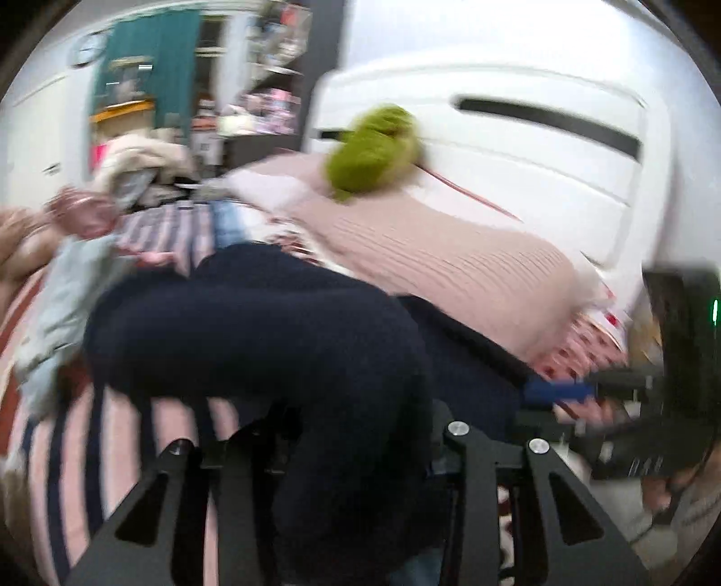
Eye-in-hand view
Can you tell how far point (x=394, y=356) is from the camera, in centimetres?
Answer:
Depth: 7.6 cm.
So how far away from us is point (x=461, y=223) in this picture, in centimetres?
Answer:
Estimated at 51.1 cm.
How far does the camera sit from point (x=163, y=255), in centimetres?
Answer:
About 46.1 cm.
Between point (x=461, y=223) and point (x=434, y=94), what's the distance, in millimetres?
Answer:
approx 531 mm
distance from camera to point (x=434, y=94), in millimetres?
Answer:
I'd say 668 mm.
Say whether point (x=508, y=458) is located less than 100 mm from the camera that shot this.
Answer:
yep
